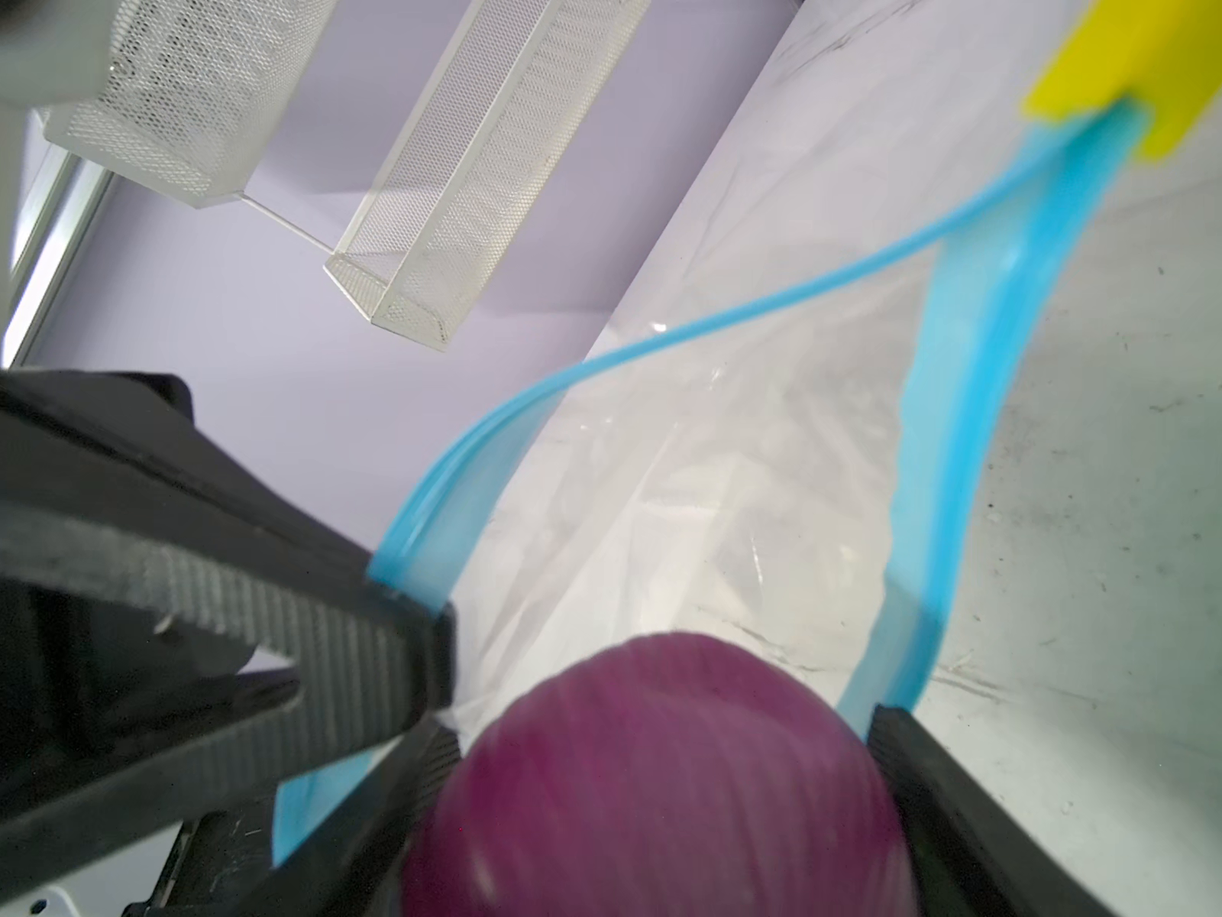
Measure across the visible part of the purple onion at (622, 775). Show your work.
Actual size ≈ 6.1 cm
Edge pixels: (452, 775), (879, 775)
Size in the image = 879 - 452 = 427 px
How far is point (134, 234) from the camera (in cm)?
41.1
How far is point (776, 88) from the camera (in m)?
0.469
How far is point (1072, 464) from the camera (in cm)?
17.4
